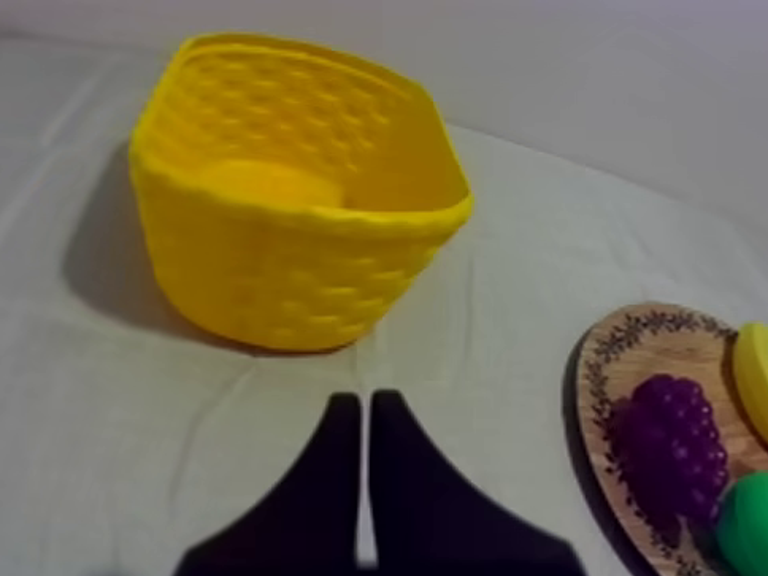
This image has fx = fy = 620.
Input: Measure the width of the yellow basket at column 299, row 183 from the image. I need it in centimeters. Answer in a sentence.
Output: The true width of the yellow basket at column 299, row 183 is 18.5 centimeters.
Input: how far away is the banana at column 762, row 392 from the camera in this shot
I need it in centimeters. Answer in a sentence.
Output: Measured from the camera, the banana at column 762, row 392 is 43.1 centimeters away.
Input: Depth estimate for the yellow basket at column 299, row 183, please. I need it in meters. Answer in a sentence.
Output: The distance between the lens and the yellow basket at column 299, row 183 is 0.505 meters.
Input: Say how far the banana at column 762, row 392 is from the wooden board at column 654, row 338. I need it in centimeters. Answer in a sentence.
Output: distance from the banana at column 762, row 392 to the wooden board at column 654, row 338 is roughly 11.0 centimeters
